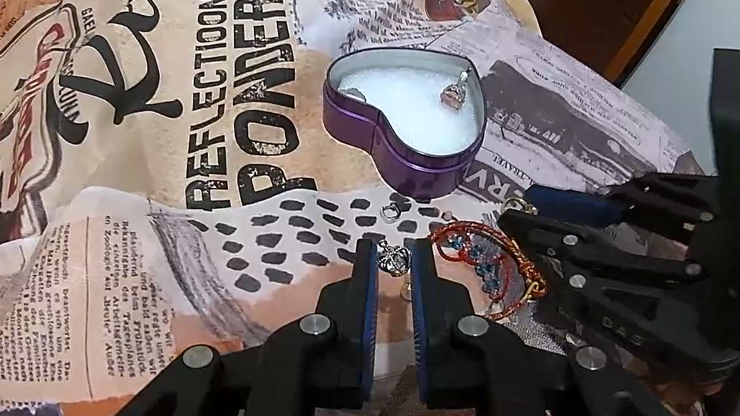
i need the depth for the purple heart-shaped tin
[cm]
19.6
What's the actual width across the purple heart-shaped tin? [cm]
9.5
